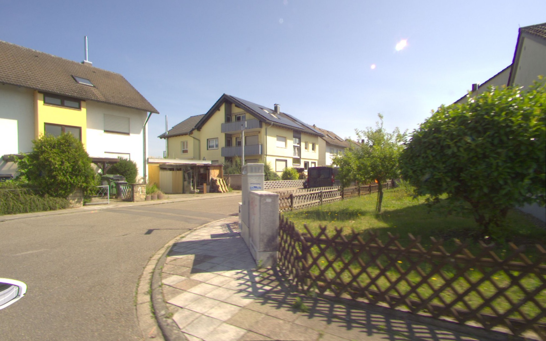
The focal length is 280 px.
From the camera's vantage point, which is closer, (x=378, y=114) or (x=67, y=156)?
(x=378, y=114)

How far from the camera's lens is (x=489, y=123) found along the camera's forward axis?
14.1ft

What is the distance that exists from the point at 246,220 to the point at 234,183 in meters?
22.3

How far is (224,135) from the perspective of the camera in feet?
113

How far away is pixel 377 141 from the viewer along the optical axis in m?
8.92

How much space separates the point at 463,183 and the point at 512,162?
2.31 feet

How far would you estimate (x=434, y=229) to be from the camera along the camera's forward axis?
638cm

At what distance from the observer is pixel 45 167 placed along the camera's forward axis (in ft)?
41.1

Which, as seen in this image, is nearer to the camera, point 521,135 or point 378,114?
point 521,135

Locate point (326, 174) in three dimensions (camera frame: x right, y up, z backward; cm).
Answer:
(370, 11, -1955)

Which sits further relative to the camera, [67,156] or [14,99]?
[14,99]

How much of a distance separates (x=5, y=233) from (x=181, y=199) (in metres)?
10.2

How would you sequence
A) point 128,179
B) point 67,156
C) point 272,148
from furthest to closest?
point 272,148 > point 128,179 > point 67,156

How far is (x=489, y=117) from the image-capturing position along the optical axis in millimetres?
4356

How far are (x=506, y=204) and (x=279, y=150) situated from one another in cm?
2955

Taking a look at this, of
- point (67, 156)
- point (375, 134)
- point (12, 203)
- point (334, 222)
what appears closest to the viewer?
point (334, 222)

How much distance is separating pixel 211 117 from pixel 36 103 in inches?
768

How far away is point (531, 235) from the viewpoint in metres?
5.66

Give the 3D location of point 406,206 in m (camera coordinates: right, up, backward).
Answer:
(5.30, -1.17, -11.10)

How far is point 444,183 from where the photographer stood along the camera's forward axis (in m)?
4.63

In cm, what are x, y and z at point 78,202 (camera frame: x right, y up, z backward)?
(-951, -127, -1358)

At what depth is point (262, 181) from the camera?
5438mm

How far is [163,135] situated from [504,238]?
40169mm
